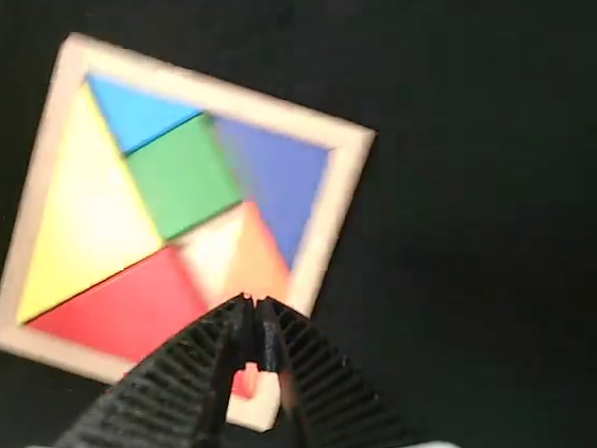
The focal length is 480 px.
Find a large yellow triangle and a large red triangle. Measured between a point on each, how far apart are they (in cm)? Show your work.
Large yellow triangle: pixel (93, 233), depth ≈ 18.8 cm
Large red triangle: pixel (125, 311), depth ≈ 19.1 cm
Offset in the image plane ≈ 3.3 cm
Depth offset = 19.1 − 18.8 = 0.3 cm
Total distance = √(offset in the image plane² + depth offset²) = √(3.3² + 0.3²) = 3.3 cm
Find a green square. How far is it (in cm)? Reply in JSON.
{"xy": [182, 189], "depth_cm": 18.4}
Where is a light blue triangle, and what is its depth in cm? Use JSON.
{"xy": [139, 110], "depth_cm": 18.3}
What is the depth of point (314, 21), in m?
0.18
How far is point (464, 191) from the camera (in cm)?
18.0
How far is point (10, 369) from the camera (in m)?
0.20
